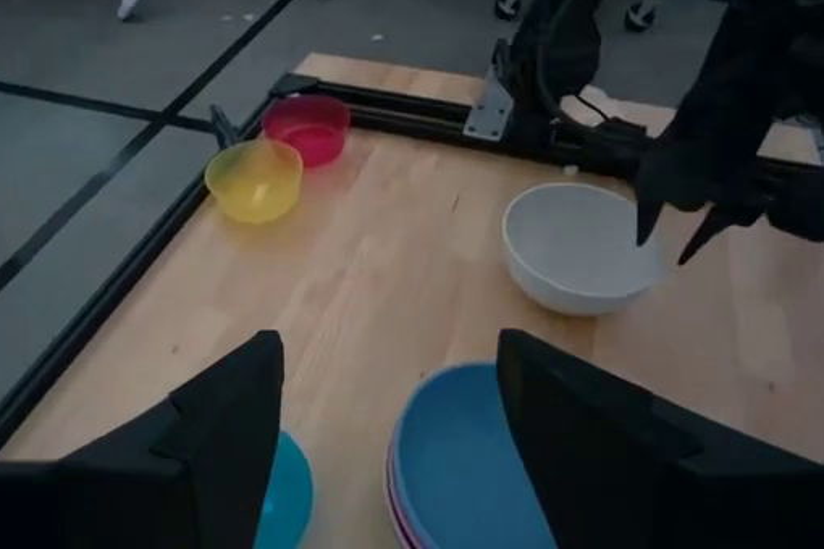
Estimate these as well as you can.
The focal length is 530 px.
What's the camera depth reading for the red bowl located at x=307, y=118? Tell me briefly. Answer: Roughly 29.9 in from the viewpoint.
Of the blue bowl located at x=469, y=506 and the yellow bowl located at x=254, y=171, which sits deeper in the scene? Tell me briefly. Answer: That's the yellow bowl.
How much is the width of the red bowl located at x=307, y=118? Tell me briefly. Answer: It measures about 4.6 in.
